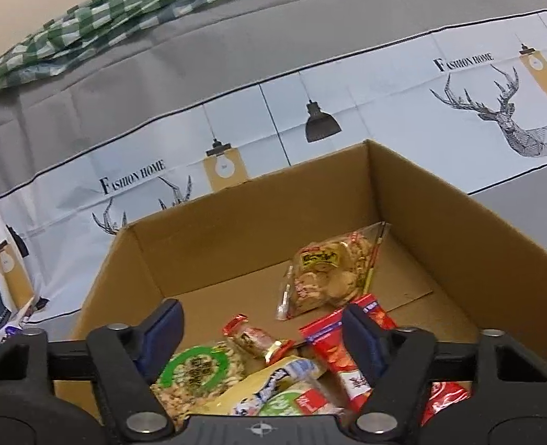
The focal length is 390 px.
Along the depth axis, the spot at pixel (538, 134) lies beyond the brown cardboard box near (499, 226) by 0.32 m.
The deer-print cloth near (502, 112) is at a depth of 0.55 m.
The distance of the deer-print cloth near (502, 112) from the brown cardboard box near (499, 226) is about 0.47 m.
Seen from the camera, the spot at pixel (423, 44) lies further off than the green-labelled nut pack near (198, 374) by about 0.33 m.
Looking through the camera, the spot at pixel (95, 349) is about 0.08 m away.
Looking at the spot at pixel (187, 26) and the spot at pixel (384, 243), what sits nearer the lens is the spot at pixel (384, 243).
